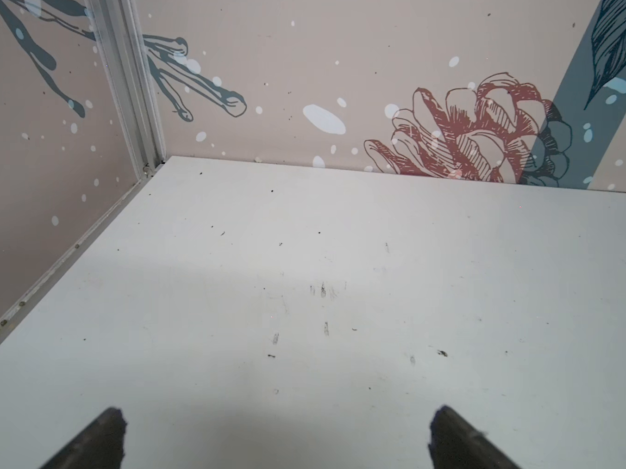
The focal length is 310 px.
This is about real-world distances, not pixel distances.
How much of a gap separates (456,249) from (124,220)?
351 mm

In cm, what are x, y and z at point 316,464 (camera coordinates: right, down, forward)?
(0.1, 12.2, 17.4)

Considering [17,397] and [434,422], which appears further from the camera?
[17,397]

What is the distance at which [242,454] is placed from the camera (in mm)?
173

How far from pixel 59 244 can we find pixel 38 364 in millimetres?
188

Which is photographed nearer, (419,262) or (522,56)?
(419,262)

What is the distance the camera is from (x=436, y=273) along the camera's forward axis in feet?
0.988

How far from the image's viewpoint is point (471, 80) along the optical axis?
0.423m

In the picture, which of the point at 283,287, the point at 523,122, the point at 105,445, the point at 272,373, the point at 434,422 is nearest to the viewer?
the point at 105,445

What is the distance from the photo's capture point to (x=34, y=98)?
0.290 m

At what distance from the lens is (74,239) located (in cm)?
35.5

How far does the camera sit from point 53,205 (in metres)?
0.322

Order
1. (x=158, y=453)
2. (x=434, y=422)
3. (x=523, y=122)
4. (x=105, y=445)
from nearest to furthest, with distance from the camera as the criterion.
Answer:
(x=105, y=445) → (x=434, y=422) → (x=158, y=453) → (x=523, y=122)

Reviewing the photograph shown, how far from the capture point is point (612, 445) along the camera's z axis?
0.666 ft

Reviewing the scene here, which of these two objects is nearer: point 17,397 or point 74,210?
point 17,397

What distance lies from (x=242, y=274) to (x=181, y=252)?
6.9 centimetres

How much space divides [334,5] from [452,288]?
32.6 centimetres

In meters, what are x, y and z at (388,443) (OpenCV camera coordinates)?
(0.043, 0.115, 0.187)

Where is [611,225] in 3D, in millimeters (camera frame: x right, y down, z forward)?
(320, -8, 382)

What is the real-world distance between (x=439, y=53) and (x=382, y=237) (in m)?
0.235

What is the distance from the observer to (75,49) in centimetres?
33.6

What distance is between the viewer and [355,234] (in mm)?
337

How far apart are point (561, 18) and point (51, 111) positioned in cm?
57.0
